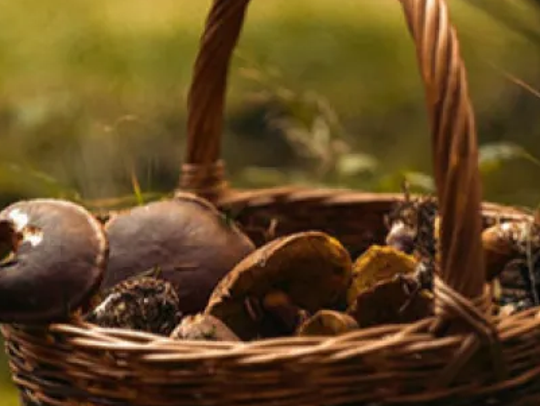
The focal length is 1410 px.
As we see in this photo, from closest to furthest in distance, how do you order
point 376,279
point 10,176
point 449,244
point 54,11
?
point 449,244
point 376,279
point 10,176
point 54,11

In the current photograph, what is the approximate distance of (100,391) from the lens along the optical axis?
1845 millimetres

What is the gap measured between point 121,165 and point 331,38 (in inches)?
50.7

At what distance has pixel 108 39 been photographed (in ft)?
15.8

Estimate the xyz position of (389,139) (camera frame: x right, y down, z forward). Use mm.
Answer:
(369, -195, 4408)

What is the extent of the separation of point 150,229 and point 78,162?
1782 millimetres

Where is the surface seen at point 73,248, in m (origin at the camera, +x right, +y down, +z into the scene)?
(-0.26, 0.06, 1.88)

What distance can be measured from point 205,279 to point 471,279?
0.57 meters

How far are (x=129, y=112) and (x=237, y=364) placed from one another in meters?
2.53

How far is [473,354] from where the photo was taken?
1.76 m

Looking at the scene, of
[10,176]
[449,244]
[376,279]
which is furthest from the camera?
[10,176]

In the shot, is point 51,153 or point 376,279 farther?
point 51,153

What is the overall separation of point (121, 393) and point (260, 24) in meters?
3.30

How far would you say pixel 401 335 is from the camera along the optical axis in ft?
5.75

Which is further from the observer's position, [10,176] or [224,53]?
[10,176]

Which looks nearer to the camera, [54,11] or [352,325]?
[352,325]

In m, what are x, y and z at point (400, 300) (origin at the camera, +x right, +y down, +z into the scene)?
(0.19, 0.14, 2.04)

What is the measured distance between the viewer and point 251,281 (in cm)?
208

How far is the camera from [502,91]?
4512 mm

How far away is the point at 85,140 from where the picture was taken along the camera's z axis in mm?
4023

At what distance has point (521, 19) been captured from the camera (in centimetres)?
543

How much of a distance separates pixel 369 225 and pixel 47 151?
176cm

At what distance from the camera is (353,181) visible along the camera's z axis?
3734 mm
